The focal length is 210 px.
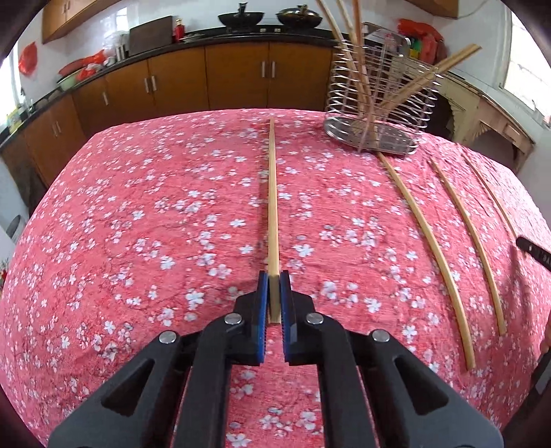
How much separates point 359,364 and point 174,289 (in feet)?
0.36

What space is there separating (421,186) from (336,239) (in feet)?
0.47

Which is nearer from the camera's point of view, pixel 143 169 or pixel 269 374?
pixel 269 374

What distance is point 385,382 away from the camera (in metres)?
0.04

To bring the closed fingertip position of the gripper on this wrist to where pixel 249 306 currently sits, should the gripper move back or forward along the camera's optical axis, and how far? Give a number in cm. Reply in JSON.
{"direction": "back", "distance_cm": 4.4}

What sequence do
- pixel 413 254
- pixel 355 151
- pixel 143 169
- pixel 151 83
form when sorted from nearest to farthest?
pixel 413 254 → pixel 143 169 → pixel 355 151 → pixel 151 83

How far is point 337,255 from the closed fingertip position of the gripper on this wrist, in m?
0.05

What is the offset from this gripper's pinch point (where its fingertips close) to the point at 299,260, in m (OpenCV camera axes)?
(0.016, -0.011, 0.006)

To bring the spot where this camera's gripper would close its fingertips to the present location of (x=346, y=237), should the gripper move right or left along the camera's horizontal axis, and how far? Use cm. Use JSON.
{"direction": "right", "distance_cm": 5.3}

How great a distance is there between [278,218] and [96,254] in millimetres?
154

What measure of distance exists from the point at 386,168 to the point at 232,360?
9.22 inches

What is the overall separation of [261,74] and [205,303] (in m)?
1.28

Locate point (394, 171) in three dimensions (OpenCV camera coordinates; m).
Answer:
(0.131, -0.057, 0.202)

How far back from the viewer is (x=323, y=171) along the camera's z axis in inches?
7.87

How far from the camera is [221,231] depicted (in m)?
0.15

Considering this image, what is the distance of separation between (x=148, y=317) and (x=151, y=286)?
0.83 inches

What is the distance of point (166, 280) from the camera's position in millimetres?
122

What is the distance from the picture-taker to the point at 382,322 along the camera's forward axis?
0.11 m

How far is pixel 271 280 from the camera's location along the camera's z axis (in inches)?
4.76

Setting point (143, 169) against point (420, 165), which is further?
point (420, 165)

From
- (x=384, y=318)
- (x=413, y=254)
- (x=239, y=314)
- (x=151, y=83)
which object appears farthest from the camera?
(x=151, y=83)

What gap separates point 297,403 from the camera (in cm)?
8.0

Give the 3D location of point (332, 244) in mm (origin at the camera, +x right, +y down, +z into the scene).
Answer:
(40, 14, 146)

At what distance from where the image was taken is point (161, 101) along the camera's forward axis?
41.07 inches

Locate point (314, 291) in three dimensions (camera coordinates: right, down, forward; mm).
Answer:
(24, 41, 123)

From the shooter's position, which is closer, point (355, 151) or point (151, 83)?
point (355, 151)

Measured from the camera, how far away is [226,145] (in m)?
0.22
